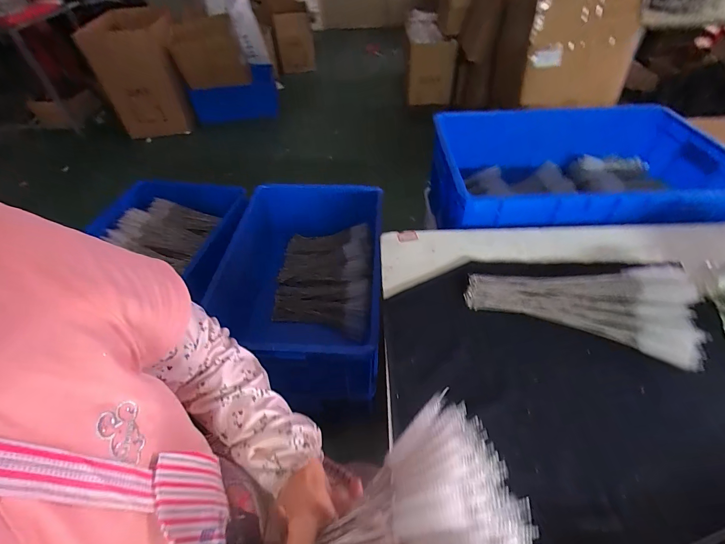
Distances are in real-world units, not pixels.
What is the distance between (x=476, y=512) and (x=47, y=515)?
0.213 meters

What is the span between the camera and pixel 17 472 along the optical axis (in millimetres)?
153

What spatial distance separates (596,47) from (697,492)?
152.2cm

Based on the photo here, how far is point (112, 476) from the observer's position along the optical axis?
191 millimetres

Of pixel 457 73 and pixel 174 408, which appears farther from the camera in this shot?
pixel 457 73

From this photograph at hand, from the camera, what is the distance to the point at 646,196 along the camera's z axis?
62.4 centimetres

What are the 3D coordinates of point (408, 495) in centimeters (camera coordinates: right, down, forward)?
(2.9, 14.2, 21.5)

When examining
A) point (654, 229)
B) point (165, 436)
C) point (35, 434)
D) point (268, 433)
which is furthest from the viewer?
point (654, 229)

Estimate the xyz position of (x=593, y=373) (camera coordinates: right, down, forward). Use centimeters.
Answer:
(29.8, 13.2, 43.9)

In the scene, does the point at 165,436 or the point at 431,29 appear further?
the point at 431,29

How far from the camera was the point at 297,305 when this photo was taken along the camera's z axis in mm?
1040

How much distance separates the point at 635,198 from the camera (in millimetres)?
625

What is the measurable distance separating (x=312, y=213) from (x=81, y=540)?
1006 mm

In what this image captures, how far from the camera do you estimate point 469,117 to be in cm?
88.2

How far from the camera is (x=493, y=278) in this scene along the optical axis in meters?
0.543

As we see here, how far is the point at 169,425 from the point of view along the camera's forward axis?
24.7 centimetres

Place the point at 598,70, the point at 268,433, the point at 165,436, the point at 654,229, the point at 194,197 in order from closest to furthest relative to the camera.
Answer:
the point at 165,436 → the point at 268,433 → the point at 654,229 → the point at 194,197 → the point at 598,70

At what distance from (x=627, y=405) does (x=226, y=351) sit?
0.482 m

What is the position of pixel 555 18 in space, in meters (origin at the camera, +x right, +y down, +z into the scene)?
(0.695, -0.915, 1.224)

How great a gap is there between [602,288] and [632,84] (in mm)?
1384

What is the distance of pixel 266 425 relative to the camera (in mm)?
340

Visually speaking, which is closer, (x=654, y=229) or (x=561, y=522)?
(x=561, y=522)

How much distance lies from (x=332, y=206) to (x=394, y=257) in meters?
0.554
